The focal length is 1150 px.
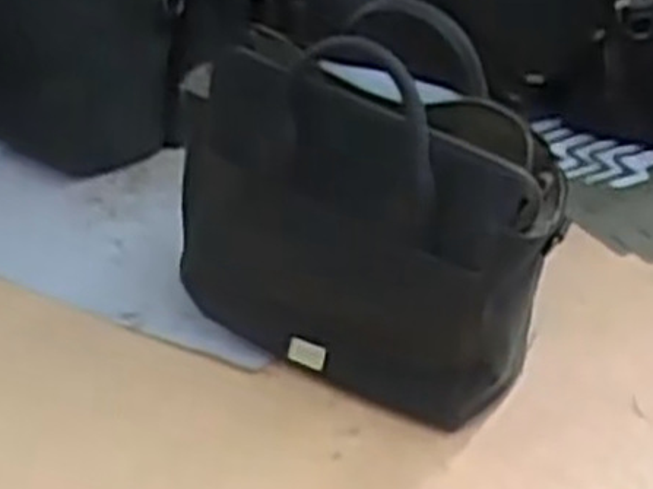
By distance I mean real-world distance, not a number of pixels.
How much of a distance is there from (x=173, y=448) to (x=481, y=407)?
0.21 m

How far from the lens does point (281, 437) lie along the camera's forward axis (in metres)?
0.76

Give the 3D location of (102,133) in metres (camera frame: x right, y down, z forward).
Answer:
(-0.194, -0.095, 1.031)

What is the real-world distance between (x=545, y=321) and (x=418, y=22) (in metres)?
0.27

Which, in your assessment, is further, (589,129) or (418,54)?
(589,129)

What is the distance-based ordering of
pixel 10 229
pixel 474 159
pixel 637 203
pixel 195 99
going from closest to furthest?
1. pixel 474 159
2. pixel 195 99
3. pixel 10 229
4. pixel 637 203

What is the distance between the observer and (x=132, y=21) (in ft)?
3.16

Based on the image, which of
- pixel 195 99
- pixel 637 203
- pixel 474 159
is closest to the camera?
pixel 474 159

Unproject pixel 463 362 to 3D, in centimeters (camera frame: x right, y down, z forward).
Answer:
(8.8, 7.6, 73.4)

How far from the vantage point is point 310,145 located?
0.73 meters

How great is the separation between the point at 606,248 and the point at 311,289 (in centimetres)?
35.3

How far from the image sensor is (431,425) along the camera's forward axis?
77.4cm

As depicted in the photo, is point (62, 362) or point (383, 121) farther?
point (62, 362)

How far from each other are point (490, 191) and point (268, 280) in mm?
155

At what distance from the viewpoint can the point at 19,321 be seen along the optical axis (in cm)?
86.2

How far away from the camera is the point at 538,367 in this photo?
83.5cm

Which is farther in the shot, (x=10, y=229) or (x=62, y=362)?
(x=10, y=229)

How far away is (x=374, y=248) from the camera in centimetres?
70.7

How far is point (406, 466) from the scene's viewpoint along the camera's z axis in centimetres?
74.7

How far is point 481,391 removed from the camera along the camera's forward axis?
0.76 meters

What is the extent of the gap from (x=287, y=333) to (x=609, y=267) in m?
0.32

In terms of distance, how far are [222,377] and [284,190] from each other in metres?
0.15

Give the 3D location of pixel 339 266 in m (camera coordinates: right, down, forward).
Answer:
(0.008, 0.014, 0.721)
